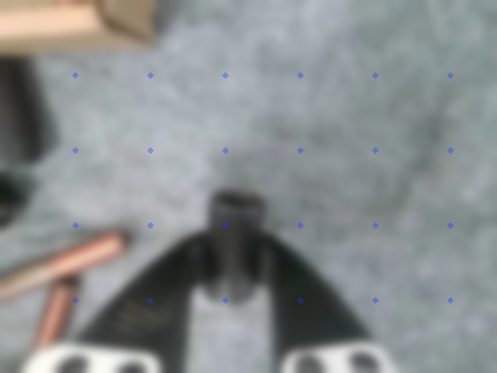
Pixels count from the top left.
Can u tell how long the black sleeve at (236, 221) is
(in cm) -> 3.8
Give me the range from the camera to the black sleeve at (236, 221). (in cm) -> 10.5
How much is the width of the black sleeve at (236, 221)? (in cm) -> 1.7
